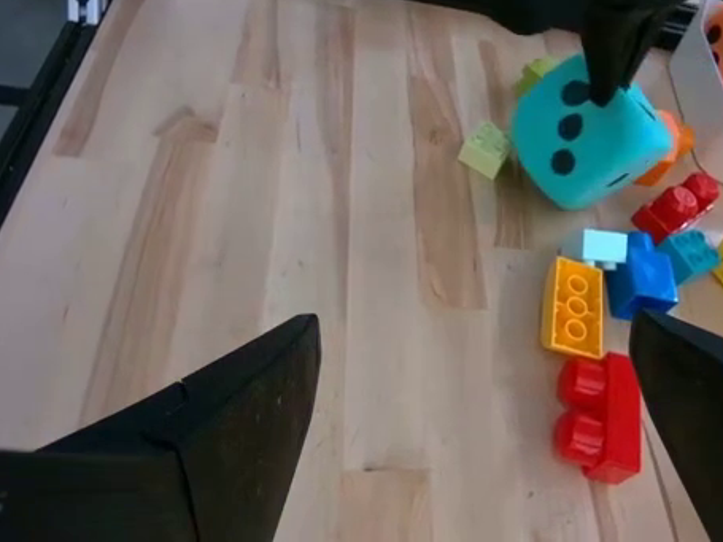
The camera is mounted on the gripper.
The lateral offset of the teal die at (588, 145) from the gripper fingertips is 8.3 cm to the right.
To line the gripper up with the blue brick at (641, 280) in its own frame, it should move 11.5 cm to the right and 7.4 cm down.
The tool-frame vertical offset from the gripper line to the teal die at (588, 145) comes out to 0.6 cm up.
